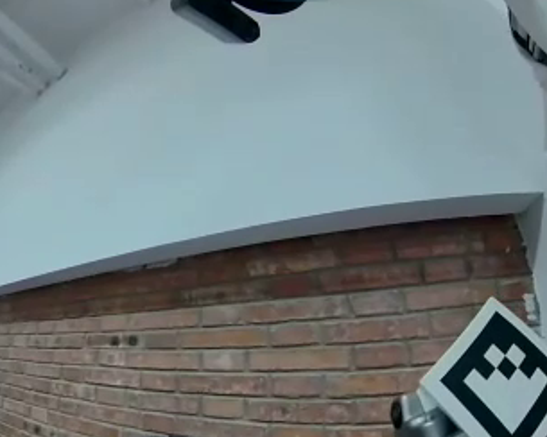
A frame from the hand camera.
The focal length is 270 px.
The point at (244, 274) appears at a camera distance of 69.6 centimeters.
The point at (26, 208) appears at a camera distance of 84.7 centimeters.
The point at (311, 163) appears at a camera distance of 66.4 centimeters.
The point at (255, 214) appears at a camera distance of 62.1 centimeters.
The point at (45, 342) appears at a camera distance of 67.4 centimeters.
